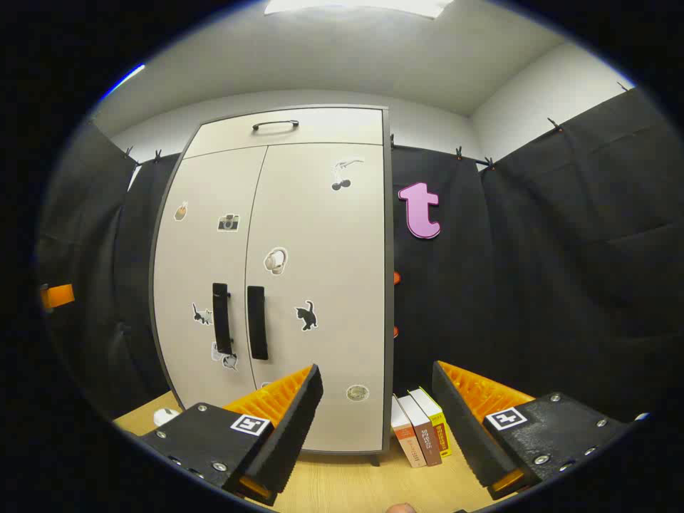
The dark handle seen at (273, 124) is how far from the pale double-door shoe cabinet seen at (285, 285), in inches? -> about 19.3 inches
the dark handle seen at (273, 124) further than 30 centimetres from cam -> yes
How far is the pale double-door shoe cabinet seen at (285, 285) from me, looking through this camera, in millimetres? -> about 418 millimetres
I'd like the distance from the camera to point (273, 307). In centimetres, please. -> about 41.2 centimetres
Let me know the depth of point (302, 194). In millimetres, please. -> about 456 millimetres
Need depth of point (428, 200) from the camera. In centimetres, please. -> about 98.8 centimetres
